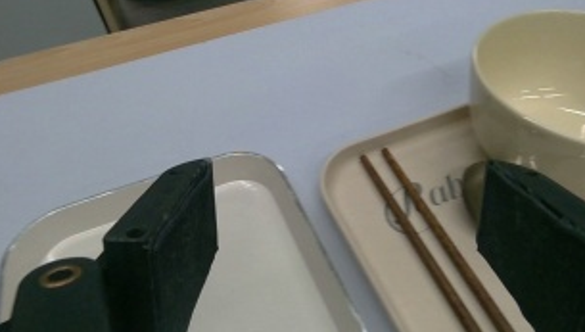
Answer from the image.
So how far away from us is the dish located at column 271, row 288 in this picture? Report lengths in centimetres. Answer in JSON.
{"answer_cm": 20.8}
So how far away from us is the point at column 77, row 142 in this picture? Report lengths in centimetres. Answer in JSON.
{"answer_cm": 28.9}
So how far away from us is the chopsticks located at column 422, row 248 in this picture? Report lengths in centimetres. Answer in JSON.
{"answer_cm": 21.3}
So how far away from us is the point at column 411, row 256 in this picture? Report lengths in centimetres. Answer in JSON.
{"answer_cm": 21.4}
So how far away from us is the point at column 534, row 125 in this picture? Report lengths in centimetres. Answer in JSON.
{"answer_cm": 18.5}
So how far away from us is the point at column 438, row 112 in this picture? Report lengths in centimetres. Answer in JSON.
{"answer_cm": 27.0}
